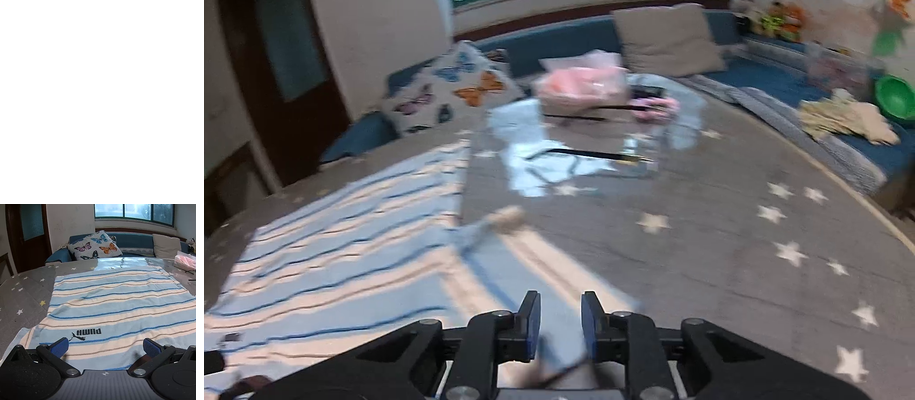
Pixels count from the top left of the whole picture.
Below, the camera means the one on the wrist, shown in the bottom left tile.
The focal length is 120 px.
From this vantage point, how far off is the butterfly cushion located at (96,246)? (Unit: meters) 1.428 meters
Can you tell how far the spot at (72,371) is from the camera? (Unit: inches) 2.3 inches
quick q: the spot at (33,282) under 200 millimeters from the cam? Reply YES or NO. NO
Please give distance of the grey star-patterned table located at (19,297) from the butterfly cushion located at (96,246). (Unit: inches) 52.2 inches
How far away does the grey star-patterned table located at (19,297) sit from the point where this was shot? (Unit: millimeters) 343 millimeters
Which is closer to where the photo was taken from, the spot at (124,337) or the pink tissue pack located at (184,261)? The spot at (124,337)
